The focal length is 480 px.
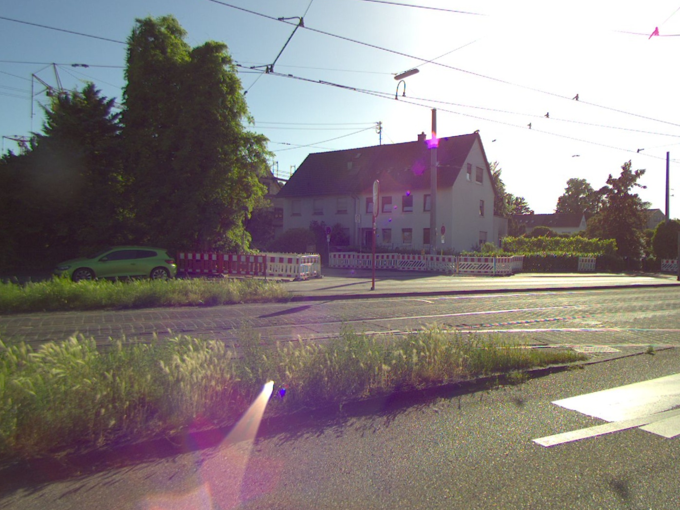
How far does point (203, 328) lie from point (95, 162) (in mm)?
17439

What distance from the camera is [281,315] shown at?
9.75 m

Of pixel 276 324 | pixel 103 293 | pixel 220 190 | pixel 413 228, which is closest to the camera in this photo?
pixel 276 324

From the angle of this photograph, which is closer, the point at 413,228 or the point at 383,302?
the point at 383,302

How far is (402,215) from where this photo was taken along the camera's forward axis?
40875mm

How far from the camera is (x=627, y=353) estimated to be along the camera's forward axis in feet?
21.6

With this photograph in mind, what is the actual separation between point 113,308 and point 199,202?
12.7 metres

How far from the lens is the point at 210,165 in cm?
2204

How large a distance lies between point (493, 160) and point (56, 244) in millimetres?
58064

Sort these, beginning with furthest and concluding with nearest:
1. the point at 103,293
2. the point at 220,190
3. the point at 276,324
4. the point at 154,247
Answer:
the point at 220,190, the point at 154,247, the point at 103,293, the point at 276,324

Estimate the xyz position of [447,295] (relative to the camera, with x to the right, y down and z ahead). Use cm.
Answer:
(316, 113, 1387)

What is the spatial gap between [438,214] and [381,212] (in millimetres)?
5510

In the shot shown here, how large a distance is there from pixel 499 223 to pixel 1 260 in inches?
1588

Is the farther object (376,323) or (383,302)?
(383,302)

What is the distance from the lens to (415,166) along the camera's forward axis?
4146 cm

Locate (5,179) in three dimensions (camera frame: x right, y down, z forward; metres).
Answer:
(-14.18, -3.09, 21.18)

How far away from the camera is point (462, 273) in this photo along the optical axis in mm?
24543

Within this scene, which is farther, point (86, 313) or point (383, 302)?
point (383, 302)

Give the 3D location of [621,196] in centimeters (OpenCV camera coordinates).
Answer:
(2836, -567, 4625)

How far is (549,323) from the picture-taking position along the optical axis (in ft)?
29.5

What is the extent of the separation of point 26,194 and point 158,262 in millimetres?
6007

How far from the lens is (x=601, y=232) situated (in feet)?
148

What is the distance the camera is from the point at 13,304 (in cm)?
1066
